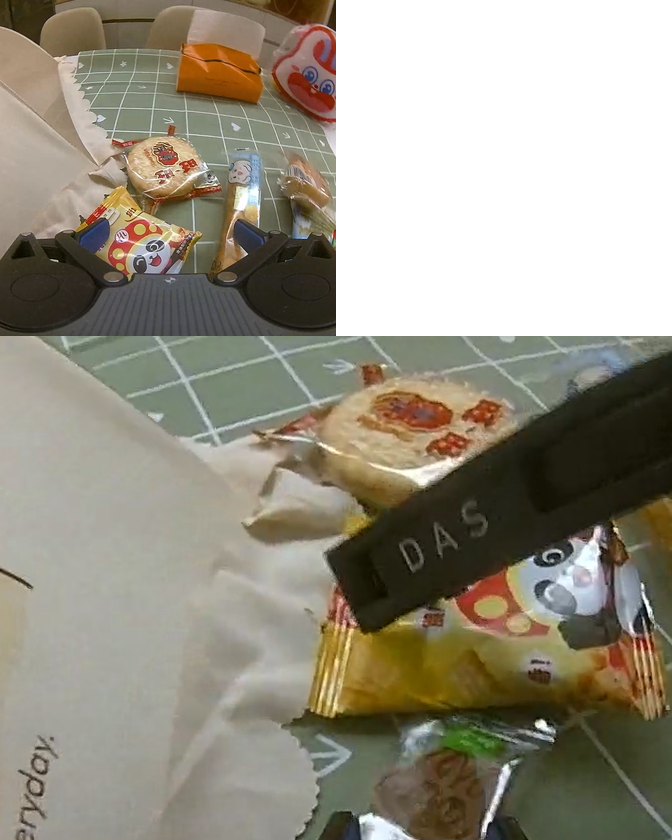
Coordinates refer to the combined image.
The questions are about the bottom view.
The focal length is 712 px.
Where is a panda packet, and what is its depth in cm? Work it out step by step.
Pixel: (535, 642)
Opposite edges: (324, 622), (653, 623)
Apparent size = √((653 - 324)² + (623 - 622)²) = 329 px
Real size ≈ 10.1 cm
Distance = focal length × real size / apparent size = 712 × 10.1 / 329 = 21.9 cm
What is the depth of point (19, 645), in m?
0.139
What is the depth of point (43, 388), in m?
0.165
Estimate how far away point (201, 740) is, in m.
0.189
